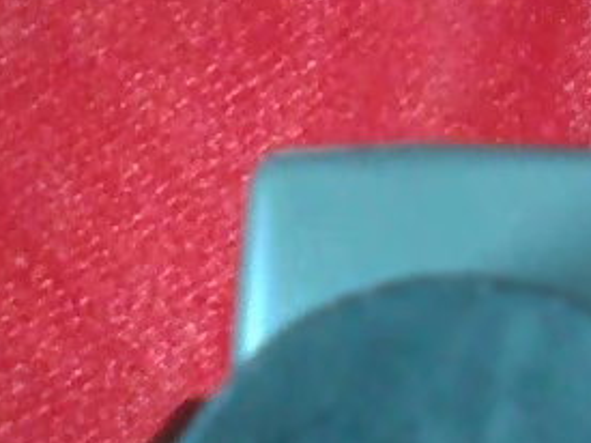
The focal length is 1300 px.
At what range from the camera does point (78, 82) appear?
0.722 ft

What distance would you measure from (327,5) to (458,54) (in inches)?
0.91

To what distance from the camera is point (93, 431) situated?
0.22 meters

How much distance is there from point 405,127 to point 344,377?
0.419 feet

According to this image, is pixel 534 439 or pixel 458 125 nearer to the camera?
pixel 534 439

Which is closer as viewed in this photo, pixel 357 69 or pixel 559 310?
pixel 559 310

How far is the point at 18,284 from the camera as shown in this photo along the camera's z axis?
22.2 centimetres

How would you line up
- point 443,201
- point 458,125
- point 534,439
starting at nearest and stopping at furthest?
1. point 534,439
2. point 443,201
3. point 458,125

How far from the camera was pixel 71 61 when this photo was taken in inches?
8.67

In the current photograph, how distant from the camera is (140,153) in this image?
0.22m

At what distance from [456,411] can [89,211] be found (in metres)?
0.14

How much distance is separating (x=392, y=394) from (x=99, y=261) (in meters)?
0.14

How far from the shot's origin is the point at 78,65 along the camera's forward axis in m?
0.22

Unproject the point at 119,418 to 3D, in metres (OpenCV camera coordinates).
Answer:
(-0.029, 0.032, 0.218)

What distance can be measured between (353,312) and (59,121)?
0.14 meters

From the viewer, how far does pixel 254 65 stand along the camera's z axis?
0.21 metres

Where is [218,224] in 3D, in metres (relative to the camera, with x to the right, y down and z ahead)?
(-0.013, 0.000, 0.215)

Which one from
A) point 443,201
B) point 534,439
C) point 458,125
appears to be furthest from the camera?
point 458,125

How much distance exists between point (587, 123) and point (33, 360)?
9.9 centimetres

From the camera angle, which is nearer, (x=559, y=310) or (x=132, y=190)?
(x=559, y=310)

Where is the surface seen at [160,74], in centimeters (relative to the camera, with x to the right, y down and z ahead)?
(-2.2, -2.4, 21.7)

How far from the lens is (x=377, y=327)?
8.5 cm

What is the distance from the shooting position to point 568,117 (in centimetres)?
20.4
